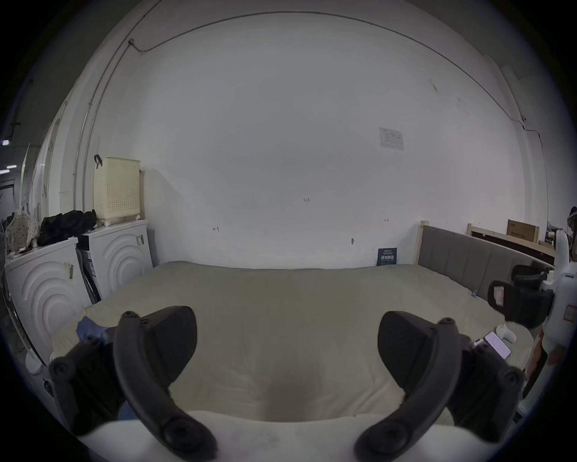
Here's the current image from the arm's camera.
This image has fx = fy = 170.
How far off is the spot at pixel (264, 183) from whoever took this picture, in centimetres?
Around 110.8 cm.
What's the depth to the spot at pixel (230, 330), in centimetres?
51.9 cm or so.
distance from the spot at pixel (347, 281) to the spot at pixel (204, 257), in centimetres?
Best guess: 103.2 cm.
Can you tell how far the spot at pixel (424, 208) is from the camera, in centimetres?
The spot at pixel (424, 208) sits about 112.7 cm away.
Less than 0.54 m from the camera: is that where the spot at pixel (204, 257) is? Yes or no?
No.
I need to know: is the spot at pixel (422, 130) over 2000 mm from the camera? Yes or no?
No.
